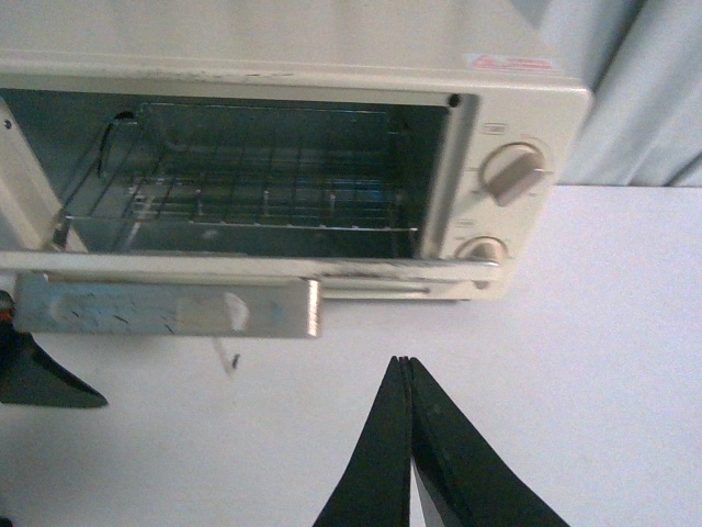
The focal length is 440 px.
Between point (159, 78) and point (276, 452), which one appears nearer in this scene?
point (159, 78)

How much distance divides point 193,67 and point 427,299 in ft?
0.75

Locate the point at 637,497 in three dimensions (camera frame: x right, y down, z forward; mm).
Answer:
(188, 150, 284)

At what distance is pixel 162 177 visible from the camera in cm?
42.1

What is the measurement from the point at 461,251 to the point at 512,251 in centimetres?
3.8

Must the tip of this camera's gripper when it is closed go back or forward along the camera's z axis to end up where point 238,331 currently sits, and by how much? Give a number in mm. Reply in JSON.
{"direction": "forward", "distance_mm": 85}

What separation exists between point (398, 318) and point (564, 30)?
0.988ft

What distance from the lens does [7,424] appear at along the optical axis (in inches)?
11.42

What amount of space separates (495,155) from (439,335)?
16.4cm

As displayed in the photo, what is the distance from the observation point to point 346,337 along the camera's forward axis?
1.162ft

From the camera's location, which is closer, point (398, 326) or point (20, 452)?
point (20, 452)

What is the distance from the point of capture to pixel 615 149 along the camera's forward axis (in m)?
0.49

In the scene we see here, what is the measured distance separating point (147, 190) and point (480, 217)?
0.31 m

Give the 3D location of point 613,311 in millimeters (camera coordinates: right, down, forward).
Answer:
(238, 39, 395)

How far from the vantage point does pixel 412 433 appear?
0.262 feet

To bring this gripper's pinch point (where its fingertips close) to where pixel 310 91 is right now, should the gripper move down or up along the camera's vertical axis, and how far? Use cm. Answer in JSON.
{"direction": "up", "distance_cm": 11.3}

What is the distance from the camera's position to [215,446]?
0.945 feet

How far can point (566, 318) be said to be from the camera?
0.39 meters

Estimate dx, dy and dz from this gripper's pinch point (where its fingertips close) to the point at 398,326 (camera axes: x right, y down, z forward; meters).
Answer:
(0.031, 0.026, 0.266)

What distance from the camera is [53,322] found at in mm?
183

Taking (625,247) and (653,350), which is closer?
(653,350)

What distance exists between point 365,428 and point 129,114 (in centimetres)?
41.7

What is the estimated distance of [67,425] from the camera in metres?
0.29

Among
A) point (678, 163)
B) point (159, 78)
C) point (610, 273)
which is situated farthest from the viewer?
point (678, 163)

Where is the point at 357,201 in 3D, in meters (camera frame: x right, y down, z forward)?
(0.005, -0.064, 0.414)

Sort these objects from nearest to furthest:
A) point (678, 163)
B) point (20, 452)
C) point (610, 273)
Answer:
1. point (20, 452)
2. point (610, 273)
3. point (678, 163)

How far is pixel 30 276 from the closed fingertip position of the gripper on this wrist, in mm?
166
